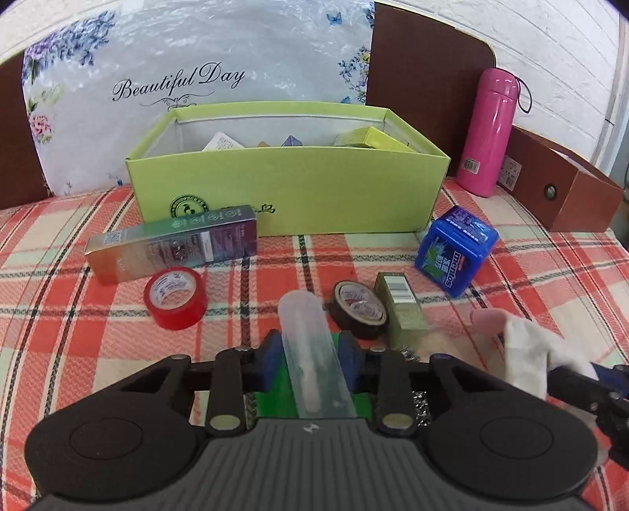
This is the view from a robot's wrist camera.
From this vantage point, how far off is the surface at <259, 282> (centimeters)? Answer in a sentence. From where the picture was taken, the surface at <259, 282> is about 22.9 centimeters away.
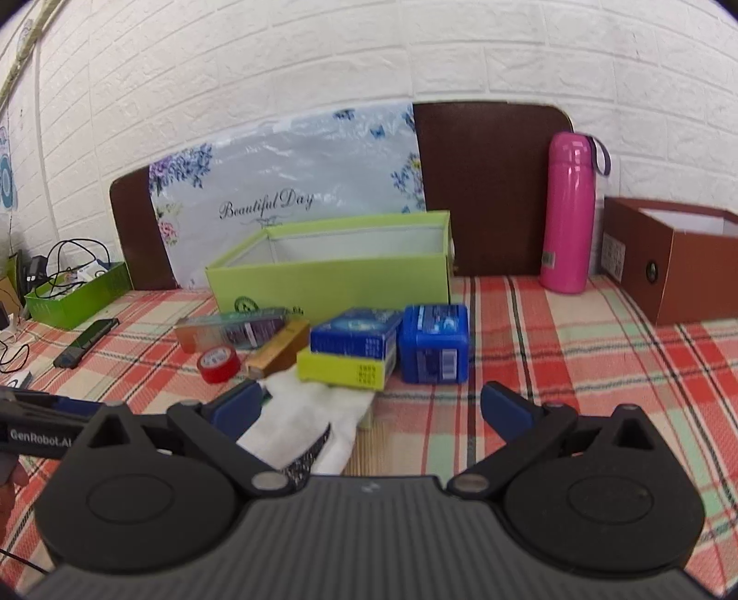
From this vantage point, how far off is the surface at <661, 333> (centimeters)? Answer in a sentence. From where the picture was taken, the surface at <661, 333> is about 27.2 centimeters away.
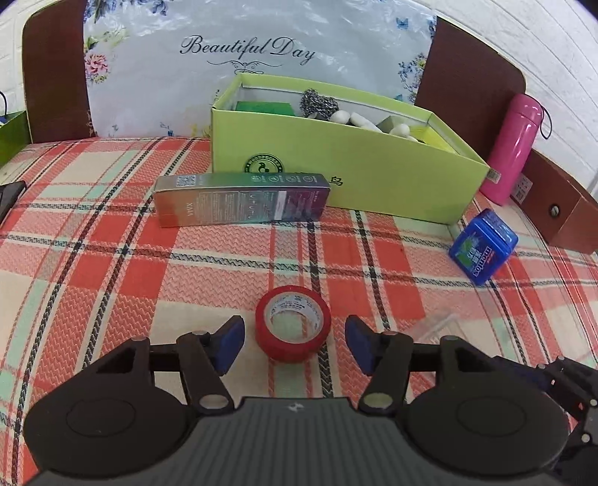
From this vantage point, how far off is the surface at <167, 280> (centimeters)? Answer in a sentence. From where the picture was taken, the surface at <167, 280> is about 18.7 centimeters away.
